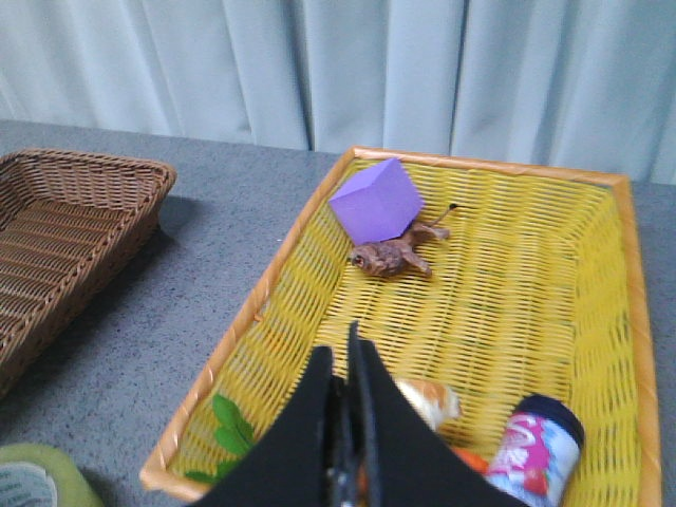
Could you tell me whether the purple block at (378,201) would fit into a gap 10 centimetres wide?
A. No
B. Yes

B

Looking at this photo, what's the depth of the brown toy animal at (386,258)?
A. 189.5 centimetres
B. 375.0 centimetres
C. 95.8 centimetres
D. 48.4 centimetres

D

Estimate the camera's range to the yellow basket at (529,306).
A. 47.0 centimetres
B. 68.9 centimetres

A

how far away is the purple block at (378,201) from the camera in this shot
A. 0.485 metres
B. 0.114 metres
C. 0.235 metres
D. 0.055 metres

A

